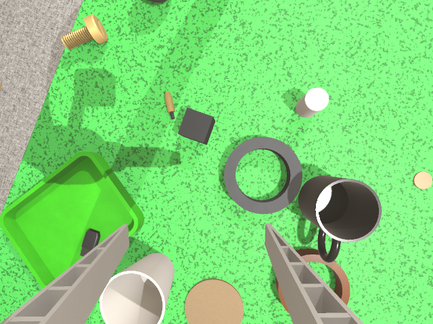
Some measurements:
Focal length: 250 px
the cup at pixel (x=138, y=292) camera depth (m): 0.359
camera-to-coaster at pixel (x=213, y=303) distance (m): 0.372
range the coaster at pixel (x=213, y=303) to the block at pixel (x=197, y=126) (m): 0.263
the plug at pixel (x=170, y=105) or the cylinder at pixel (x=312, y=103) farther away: plug
